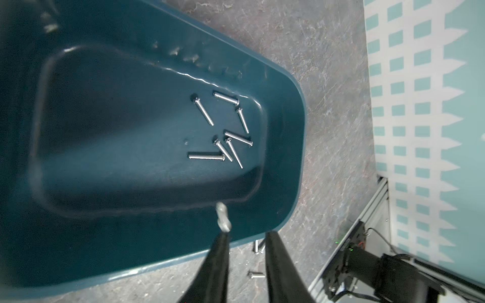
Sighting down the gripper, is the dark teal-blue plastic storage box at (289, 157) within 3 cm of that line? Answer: no
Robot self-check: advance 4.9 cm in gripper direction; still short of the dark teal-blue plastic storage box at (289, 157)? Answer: yes
